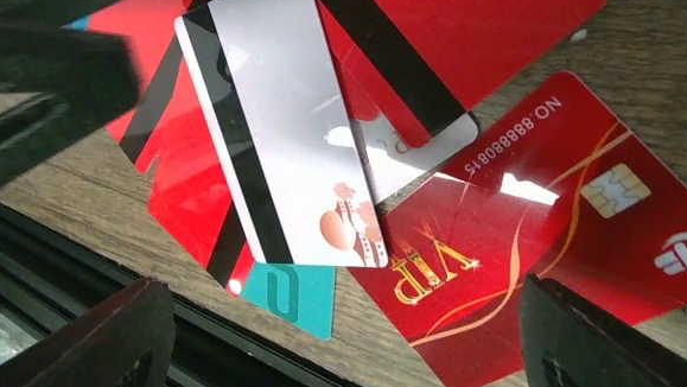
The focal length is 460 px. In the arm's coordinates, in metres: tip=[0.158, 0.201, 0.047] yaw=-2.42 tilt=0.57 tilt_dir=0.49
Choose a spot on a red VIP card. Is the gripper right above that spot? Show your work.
Red VIP card: pixel (558, 195)
Spot straight below the gripper: (418, 231)
Error right in the image ≈ 0.034 m
Error up in the image ≈ 0.018 m
Image right, in the arm's axes = (cos(yaw), sin(yaw)) = (cos(-2.42), sin(-2.42)) = (-0.751, -0.661)
Image up, in the arm's axes = (-sin(yaw), cos(yaw)) = (0.661, -0.751)
Move = error right × image right + error up × image up = 0.034 × (-0.751, -0.661) + 0.018 × (0.661, -0.751) = (-0.014, -0.036) m
Target = tip + move = (0.158, 0.201) + (-0.014, -0.036) = (0.144, 0.165) m
Distance to move = √((-0.014)² + (-0.036)²) = 0.039 m
Lined up (within 0.02 m)? 0.039 ≥ 0.02, so no
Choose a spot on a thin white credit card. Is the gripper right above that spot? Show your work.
Thin white credit card: pixel (271, 97)
Spot straight below the gripper: (418, 231)
Error right in the image ≈ -0.047 m
Error up in the image ≈ 0.032 m
Image right, in the arm's axes = (cos(yaw), sin(yaw)) = (cos(-2.42), sin(-2.42)) = (-0.751, -0.661)
Image up, in the arm's axes = (-sin(yaw), cos(yaw)) = (0.661, -0.751)
Move = error right × image right + error up × image up = -0.047 × (-0.751, -0.661) + 0.032 × (0.661, -0.751) = (0.056, 0.007) m
Target = tip + move = (0.158, 0.201) + (0.056, 0.007) = (0.214, 0.208) m
Distance to move = √(0.056² + 0.007²) = 0.056 m
Lined up (within 0.02 m)? 0.056 ≥ 0.02, so no
